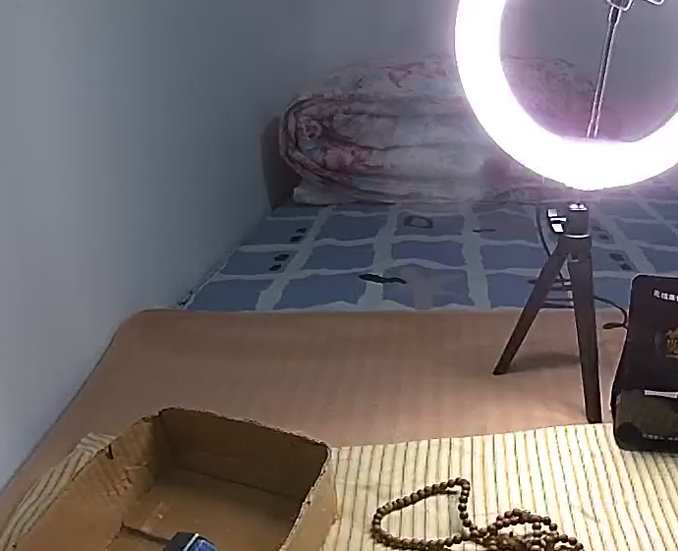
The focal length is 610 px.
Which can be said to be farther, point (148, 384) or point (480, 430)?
point (148, 384)

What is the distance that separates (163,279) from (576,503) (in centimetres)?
66.1

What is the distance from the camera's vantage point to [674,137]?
0.471 metres

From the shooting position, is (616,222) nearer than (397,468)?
No

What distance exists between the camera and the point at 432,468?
471 mm

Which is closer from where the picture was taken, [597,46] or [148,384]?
[148,384]

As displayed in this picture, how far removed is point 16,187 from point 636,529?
63.8cm

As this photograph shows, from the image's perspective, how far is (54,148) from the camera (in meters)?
0.610

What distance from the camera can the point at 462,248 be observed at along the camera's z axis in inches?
39.42

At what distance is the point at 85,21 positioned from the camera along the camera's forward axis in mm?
640

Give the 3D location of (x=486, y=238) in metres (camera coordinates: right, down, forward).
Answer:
(0.261, -0.069, 1.059)

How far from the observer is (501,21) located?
1.419ft

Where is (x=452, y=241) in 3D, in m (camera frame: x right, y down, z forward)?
(0.197, -0.062, 1.051)

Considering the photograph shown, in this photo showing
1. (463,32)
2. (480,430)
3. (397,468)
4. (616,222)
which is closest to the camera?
(463,32)

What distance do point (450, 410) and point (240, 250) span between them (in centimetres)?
65.8

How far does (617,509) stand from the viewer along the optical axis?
0.398m

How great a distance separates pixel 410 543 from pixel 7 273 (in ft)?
1.486

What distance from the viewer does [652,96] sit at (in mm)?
469

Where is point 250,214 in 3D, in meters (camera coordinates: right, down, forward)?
(-0.184, -0.127, 1.238)

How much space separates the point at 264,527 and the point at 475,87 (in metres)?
0.371

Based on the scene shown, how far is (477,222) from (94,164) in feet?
2.371

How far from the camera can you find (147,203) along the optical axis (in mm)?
826

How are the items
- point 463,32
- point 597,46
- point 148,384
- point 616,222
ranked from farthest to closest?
point 597,46 > point 616,222 > point 148,384 > point 463,32
